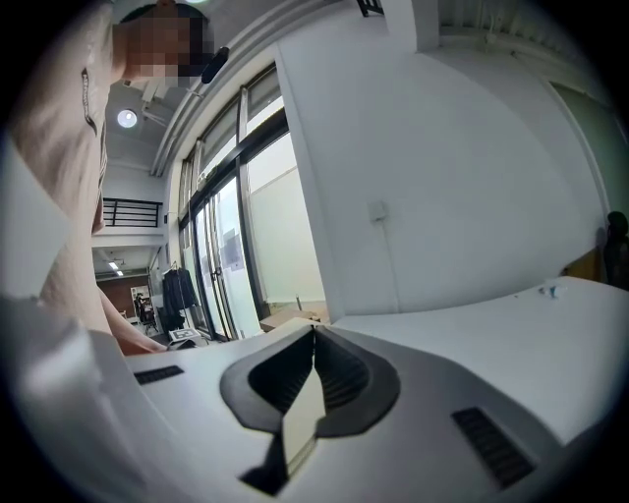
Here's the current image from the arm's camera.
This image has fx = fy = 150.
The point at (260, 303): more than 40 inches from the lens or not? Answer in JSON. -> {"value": true}
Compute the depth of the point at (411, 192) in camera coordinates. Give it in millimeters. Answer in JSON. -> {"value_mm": 604}
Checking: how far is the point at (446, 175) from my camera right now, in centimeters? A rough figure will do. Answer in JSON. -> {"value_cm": 52}
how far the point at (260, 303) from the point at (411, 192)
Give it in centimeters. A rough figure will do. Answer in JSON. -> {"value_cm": 159}
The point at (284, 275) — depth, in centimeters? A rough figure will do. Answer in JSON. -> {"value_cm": 135}
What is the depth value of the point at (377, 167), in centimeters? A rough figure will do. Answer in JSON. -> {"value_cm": 66}
